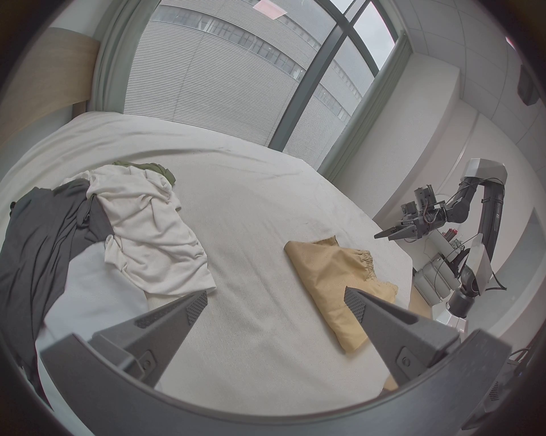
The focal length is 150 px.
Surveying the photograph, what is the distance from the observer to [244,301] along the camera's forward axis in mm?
201

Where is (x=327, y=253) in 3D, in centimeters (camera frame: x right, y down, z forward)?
(12.7, 8.1, 32.4)

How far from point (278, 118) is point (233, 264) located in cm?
147.8

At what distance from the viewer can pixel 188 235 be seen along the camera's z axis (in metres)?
0.221

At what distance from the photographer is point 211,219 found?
296mm

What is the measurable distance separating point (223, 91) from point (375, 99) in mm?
1752

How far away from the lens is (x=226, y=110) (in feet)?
3.249

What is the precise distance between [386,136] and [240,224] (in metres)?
2.176

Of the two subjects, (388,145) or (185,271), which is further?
(388,145)

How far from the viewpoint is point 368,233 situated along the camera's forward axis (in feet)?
2.265

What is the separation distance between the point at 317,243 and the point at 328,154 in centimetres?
165.0

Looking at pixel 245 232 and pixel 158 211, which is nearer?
pixel 158 211

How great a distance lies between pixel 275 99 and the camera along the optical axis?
1118mm

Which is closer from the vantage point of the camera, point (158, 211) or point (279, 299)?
point (158, 211)

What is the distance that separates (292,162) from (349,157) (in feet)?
3.535

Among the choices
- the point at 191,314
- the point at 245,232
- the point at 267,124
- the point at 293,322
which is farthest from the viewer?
the point at 267,124

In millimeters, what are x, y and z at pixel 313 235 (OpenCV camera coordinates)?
(121, 50, 431)

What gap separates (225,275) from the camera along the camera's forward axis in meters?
0.220

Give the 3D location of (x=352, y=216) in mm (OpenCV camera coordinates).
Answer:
(453, -12, 780)

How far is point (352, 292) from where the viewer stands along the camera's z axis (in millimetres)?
78

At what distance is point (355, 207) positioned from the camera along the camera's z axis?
1.011m

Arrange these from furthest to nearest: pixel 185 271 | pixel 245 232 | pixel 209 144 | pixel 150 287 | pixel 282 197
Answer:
1. pixel 209 144
2. pixel 282 197
3. pixel 245 232
4. pixel 185 271
5. pixel 150 287

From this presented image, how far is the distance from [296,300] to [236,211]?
236 millimetres
